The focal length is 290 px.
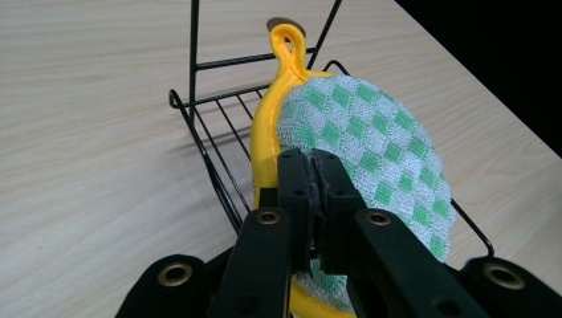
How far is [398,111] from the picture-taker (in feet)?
0.558

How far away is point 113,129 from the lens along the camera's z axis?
0.712ft

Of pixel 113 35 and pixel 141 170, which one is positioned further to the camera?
pixel 113 35

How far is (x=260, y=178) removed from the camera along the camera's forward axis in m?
0.124

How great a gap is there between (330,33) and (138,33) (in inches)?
8.84

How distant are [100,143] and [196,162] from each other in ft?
0.228

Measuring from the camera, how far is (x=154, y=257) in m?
0.179

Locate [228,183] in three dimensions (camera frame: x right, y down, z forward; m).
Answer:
(-0.040, 0.018, 0.219)

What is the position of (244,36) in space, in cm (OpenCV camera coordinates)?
(-4.1, -13.6, 31.8)

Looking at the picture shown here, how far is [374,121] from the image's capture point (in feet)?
0.533

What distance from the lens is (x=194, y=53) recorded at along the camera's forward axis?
0.181 meters

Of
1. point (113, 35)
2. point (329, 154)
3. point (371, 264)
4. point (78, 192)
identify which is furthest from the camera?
point (113, 35)

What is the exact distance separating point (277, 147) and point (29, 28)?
260 millimetres

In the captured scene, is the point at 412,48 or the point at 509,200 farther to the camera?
the point at 412,48

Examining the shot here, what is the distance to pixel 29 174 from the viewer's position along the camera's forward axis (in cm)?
18.4

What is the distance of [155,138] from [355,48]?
27.2 cm

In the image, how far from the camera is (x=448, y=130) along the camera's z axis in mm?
331

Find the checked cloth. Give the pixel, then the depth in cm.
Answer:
(371, 139), 15.7 cm
